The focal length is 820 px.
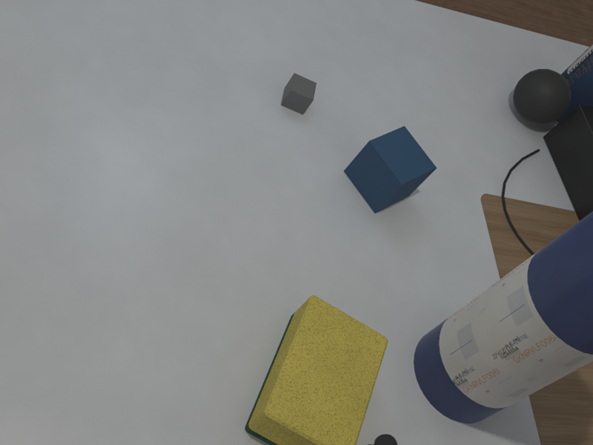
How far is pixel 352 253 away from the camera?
2.438 feet

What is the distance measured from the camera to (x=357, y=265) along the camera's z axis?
2.424ft

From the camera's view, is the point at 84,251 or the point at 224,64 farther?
the point at 224,64

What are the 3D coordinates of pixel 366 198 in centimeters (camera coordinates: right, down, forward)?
(6.7, -2.3, 78.1)

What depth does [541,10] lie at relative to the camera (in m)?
2.98

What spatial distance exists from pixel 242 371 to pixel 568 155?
1.612 ft

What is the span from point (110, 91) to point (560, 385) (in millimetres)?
492

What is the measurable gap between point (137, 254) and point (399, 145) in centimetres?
26.9

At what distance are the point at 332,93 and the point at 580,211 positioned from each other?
30.8 centimetres

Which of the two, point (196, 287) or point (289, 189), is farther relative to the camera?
point (289, 189)

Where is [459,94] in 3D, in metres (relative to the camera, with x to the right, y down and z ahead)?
(0.185, -0.145, 0.933)

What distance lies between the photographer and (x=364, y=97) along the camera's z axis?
86.0 cm

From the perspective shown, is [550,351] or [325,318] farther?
[325,318]

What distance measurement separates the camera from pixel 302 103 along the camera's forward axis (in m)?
0.79

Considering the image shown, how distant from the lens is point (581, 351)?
1.901 feet

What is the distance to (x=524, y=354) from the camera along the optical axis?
60.4cm

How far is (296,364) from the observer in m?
0.61
